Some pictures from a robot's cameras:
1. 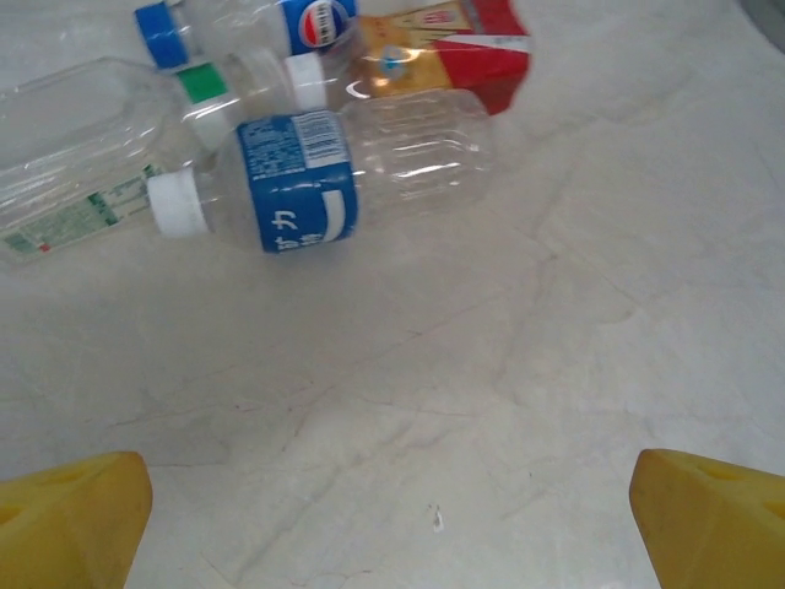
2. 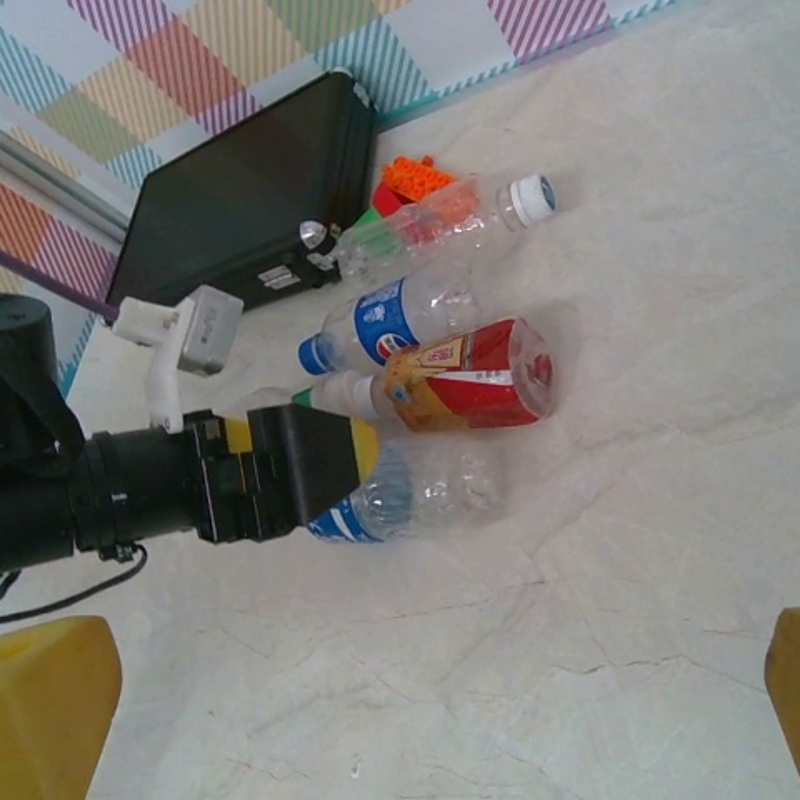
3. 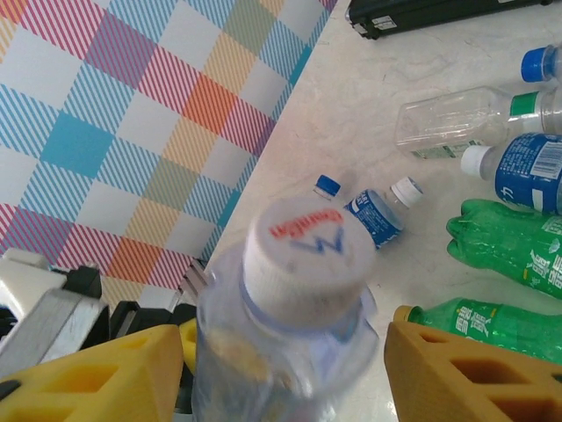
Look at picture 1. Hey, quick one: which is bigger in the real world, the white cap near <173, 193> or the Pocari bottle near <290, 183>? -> Pocari bottle
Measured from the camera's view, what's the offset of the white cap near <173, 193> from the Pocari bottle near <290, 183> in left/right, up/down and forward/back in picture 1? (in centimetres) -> left by 5.2, down by 0.3, forward by 0.6
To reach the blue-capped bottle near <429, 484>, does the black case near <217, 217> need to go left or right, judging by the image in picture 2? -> right
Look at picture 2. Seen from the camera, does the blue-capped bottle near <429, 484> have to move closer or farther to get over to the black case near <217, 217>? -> farther
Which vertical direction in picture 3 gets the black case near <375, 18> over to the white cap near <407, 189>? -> down
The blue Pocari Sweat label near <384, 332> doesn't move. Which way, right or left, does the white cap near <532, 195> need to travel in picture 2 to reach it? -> left
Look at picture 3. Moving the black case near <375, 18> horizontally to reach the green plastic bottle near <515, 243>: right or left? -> right
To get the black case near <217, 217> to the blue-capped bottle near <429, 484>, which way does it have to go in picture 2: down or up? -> down
